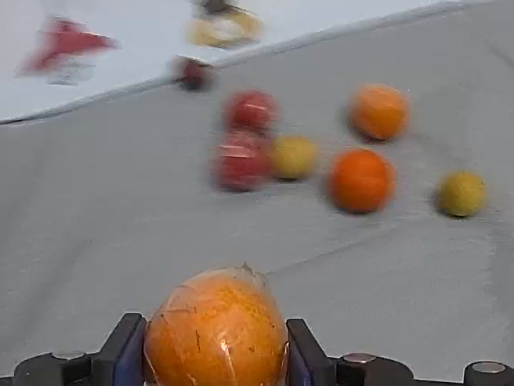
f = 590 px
Q1. Estimate the orange fruit located at (362,180)'s real width, not how big it looks in the image. In cm, please.
A1. 3.8

